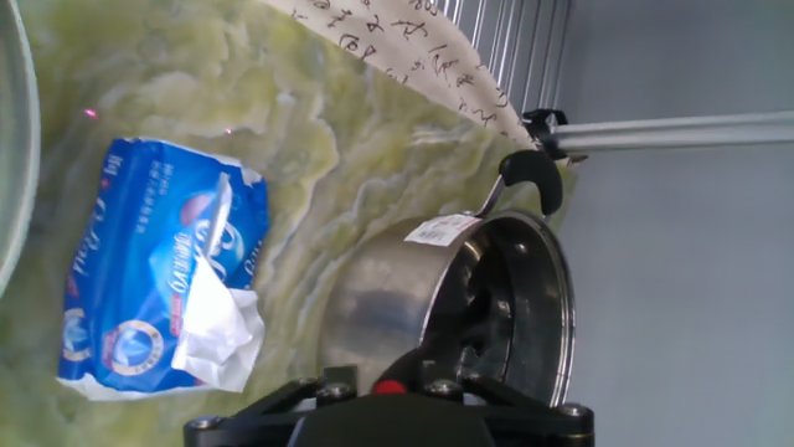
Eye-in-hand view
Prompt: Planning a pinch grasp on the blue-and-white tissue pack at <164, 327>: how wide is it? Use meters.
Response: roughly 0.107 meters

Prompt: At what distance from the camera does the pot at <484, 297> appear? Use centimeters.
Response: roughly 52.5 centimeters

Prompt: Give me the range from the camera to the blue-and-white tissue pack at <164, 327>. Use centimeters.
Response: roughly 32.2 centimeters

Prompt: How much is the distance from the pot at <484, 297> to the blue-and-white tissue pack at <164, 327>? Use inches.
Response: roughly 11.6 inches

